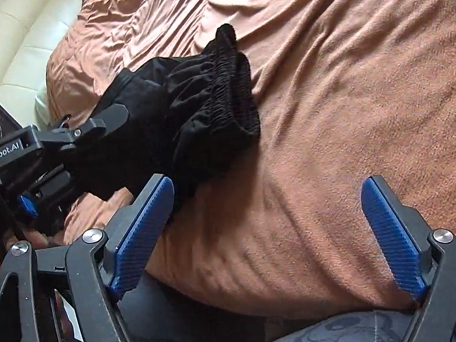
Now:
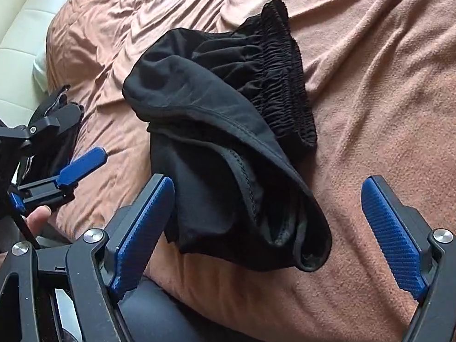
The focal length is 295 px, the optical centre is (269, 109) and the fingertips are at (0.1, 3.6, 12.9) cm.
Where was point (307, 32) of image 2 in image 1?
[256, 47]
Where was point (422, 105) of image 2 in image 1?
[338, 92]
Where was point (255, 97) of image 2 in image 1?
[207, 100]
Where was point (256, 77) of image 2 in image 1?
[209, 85]
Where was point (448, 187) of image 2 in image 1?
[359, 155]
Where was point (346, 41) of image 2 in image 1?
[280, 50]
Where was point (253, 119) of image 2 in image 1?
[203, 117]
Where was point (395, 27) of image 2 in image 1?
[319, 32]
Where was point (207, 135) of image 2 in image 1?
[172, 138]
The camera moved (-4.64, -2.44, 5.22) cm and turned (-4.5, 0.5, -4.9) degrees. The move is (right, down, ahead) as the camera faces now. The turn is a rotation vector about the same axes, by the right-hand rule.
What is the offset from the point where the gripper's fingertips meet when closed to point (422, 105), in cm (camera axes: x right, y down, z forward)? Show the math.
Same point in image 1: (338, 92)
Lens distortion: too large to triangulate
Estimated depth ≈ 17.7 cm
Right of the camera ≈ 10.1 cm
Down from the camera ≈ -0.3 cm
Offset = (right, down, depth) - fingertips = (10.1, -0.3, 17.7) - (0.1, 3.6, 12.9) = (10.0, -3.9, 4.8) cm
Between the fingers? no
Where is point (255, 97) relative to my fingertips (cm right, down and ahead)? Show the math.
Same point in image 1: (207, 100)
Lens distortion: small
With the camera's turn undone = (207, 100) rotated by (4.5, -0.5, 4.9) degrees = (206, 71)
Disparity in x = 206 - 255 = -49 px
Pixels from centre = 206 - 269 = -63 px
Depth = (focal length * move right - pixels from centre * move ahead) / disparity = (295 * (-4.64) - (-63) * 5.22) / (-49) = (-1368.8 - (-328.86)) / (-49) = -1039.94 / (-49) = 21.2 cm
Right of the camera = (x - centre x) * depth / focal length = (255 - 269) * 21.2 / 295 = -1.0 cm
Down from the camera = (y - centre y) * depth / focal length = (97 - 109) * 21.2 / 295 = -0.9 cm
Offset = (right, down, depth) - fingertips = (-1.0, -0.9, 21.2) - (0.1, 3.6, 12.9) = (-1.1, -4.5, 8.3) cm
Between the fingers? no
